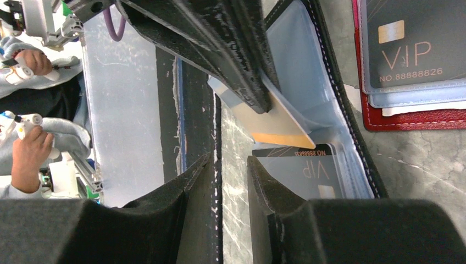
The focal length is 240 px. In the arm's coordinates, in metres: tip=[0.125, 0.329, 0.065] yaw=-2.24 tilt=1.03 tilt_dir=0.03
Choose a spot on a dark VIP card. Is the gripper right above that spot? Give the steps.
Dark VIP card: at (416, 35)
Spot straight below the gripper: (263, 152)
Gap right in the picture ≈ 0.082 m
Gap up in the picture ≈ 0.067 m
Picture right, in the arm's axes = (cos(yaw), sin(yaw)) = (cos(-2.24), sin(-2.24)) = (-0.620, -0.784)
Picture up, in the arm's axes = (-sin(yaw), cos(yaw)) = (0.784, -0.620)
Move = gap right · picture right + gap up · picture up = 0.082 · (-0.620, -0.784) + 0.067 · (0.784, -0.620) = (0.002, -0.106) m
Goal = tip + move = (0.125, 0.329) + (0.002, -0.106) = (0.127, 0.223) m
Length of the move = √(0.002² + (-0.106)²) = 0.106 m
Lined up (within 0.02 m)? 0.106 ≥ 0.02, so no
